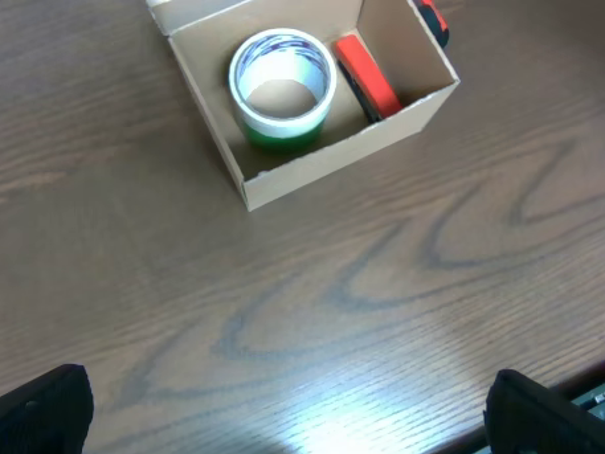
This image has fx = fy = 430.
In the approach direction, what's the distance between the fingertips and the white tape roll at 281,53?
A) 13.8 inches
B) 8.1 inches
A
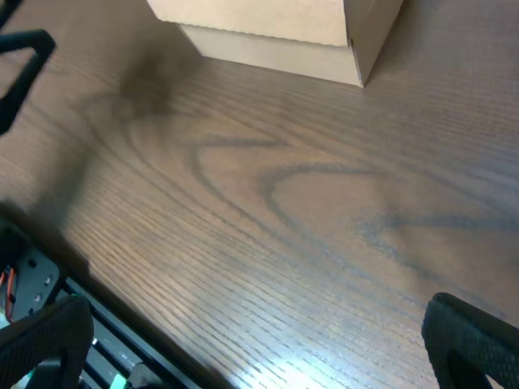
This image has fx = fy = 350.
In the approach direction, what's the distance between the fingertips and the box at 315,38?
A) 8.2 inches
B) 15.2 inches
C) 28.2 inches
A
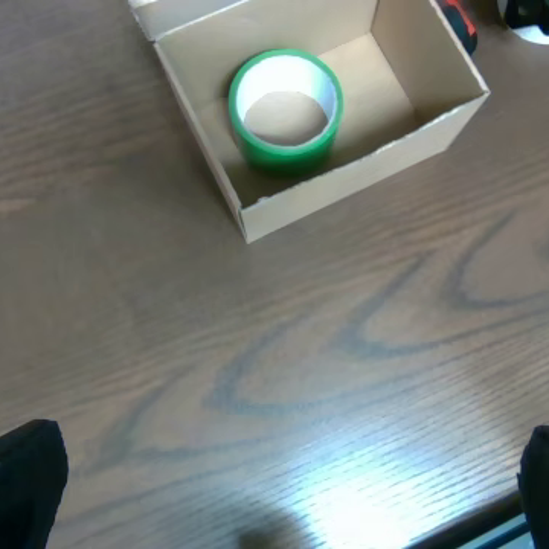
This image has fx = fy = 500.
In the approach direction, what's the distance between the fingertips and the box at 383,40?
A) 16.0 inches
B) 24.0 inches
A
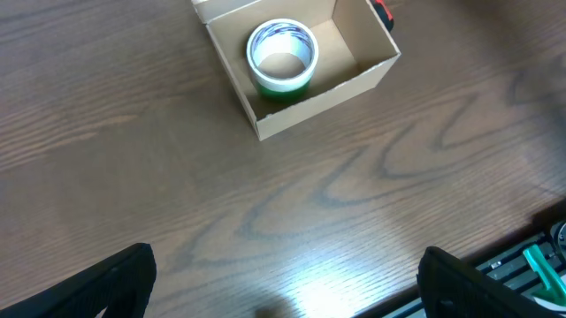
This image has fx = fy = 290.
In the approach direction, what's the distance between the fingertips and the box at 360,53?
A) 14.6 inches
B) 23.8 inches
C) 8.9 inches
A
